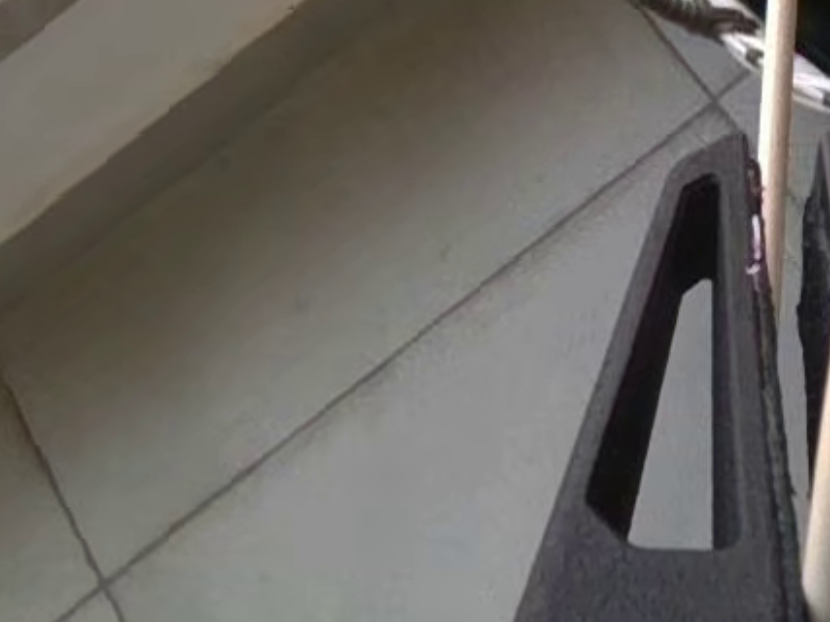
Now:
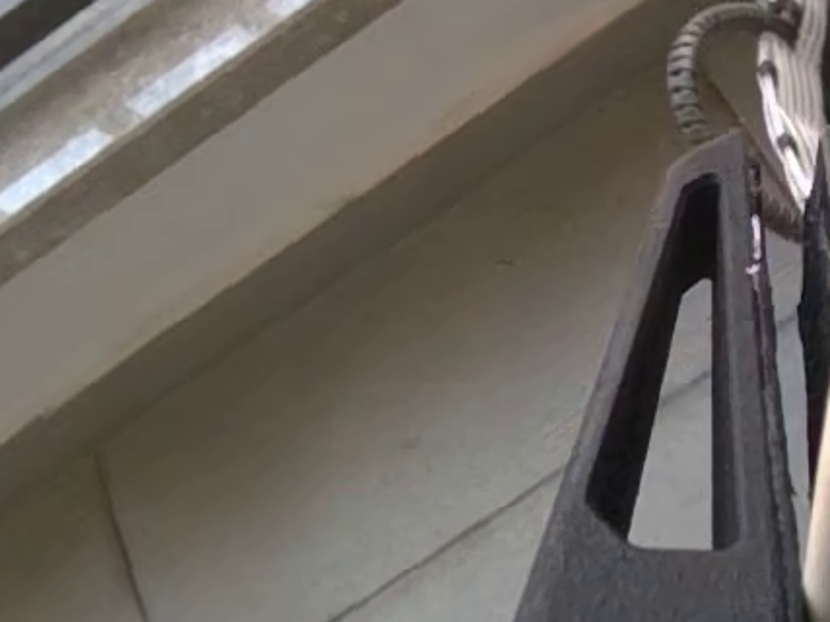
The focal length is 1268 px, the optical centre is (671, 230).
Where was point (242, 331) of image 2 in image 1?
[125, 205]
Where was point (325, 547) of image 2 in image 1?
[234, 402]
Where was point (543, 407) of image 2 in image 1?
[436, 247]
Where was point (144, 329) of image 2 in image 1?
[27, 206]
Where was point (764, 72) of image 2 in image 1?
out of view
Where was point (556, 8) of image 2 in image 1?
out of view
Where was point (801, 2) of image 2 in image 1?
out of view
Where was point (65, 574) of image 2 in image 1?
out of view
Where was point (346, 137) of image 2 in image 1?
out of view
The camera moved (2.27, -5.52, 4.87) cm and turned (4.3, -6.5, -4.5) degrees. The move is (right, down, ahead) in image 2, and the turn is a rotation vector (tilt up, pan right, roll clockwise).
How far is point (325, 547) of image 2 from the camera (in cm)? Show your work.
Match in image 1: (234, 402)
Lens distortion: small
With the camera's turn undone = (234, 402) rotated by (-4.3, 6.5, 4.5) degrees = (370, 464)
Shift in y = 464 - 547 = -83 px
Pixels from centre = 464 - 230 = 234 px
Depth = (focal length * move down - pixels from centre * move ahead) / shift = (1268 * (-5.52) - 234 * 4.87) / (-83) = (-6999.36 - 1139.58) / (-83) = -8138.94 / (-83) = 98.1 cm
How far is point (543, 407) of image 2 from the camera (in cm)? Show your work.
Match in image 1: (436, 247)
Lens distortion: small
With the camera's turn undone = (436, 247) rotated by (-4.3, 6.5, 4.5) degrees = (577, 329)
Shift in y = 329 - 407 = -78 px
Pixels from centre = 329 - 230 = 99 px
Depth = (focal length * move down - pixels from centre * move ahead) / shift = (1268 * (-5.52) - 99 * 4.87) / (-78) = (-6999.36 - 482.13) / (-78) = -7481.49 / (-78) = 95.9 cm
